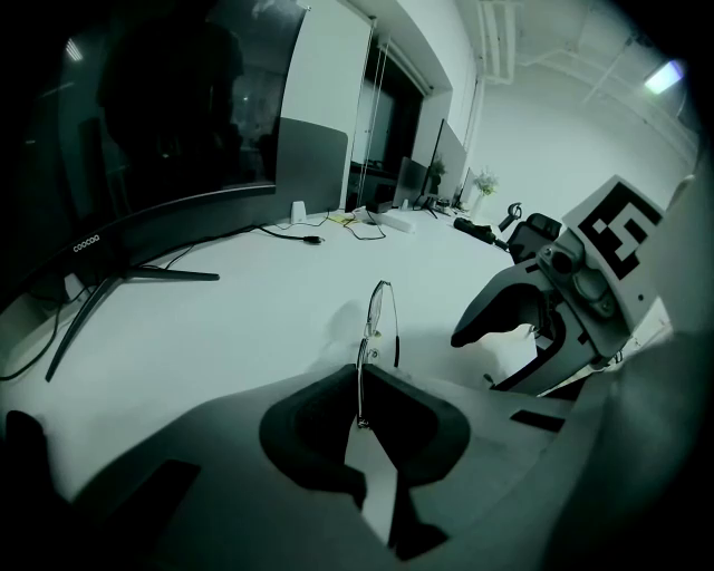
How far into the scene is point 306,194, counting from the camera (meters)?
Approximately 0.410 meters.
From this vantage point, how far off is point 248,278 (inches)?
It's 8.9 inches away.
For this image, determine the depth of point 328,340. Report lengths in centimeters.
Roughly 17.5 centimeters.
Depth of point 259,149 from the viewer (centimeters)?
It's 20.5 centimeters away.
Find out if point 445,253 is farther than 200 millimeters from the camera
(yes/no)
Yes.
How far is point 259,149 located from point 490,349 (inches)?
Somewhere around 18.2 inches.
